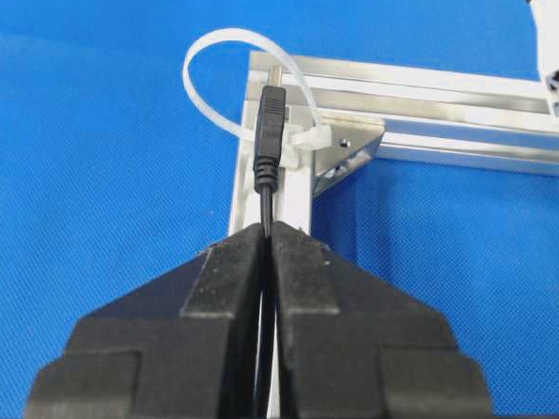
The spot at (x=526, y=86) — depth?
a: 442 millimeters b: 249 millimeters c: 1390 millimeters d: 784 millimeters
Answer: b
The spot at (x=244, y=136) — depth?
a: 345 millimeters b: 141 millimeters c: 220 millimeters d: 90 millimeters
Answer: c
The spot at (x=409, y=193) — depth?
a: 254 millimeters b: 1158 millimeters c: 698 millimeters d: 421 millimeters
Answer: a
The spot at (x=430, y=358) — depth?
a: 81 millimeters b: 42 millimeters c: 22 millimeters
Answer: a
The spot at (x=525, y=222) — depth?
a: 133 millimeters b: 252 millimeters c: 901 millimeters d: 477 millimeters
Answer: b
